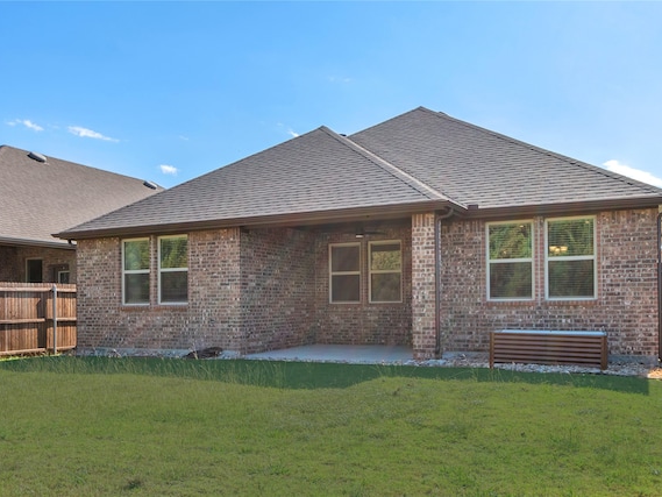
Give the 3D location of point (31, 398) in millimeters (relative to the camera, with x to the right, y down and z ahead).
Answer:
(-4153, 2086, 8410)

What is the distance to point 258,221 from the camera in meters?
12.7

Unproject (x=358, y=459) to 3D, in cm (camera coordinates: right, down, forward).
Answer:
(25, 185, 523)

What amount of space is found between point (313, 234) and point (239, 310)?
11.0 feet

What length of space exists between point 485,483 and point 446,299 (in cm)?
769

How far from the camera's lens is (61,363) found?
12.4m

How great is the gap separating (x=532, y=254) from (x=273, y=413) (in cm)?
685

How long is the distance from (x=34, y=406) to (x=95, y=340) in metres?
7.52

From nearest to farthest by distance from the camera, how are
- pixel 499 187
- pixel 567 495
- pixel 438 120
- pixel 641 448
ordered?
pixel 567 495 → pixel 641 448 → pixel 499 187 → pixel 438 120

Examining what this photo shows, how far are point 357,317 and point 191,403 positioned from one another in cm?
766

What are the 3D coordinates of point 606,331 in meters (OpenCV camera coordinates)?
(5.15, 1.54, 11.01)

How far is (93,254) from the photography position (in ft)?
49.9

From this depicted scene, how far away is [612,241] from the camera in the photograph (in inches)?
433

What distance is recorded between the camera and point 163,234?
14282mm

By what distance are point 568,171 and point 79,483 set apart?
430 inches

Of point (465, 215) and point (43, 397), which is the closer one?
point (43, 397)

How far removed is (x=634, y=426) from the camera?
20.1 feet

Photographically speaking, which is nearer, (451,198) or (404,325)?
(451,198)

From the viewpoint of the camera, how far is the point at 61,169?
77.6 feet

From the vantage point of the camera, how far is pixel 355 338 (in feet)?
48.8

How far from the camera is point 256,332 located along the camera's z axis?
13463 millimetres

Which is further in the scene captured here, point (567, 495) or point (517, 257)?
point (517, 257)

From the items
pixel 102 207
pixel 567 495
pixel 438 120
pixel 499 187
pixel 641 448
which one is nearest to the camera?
pixel 567 495
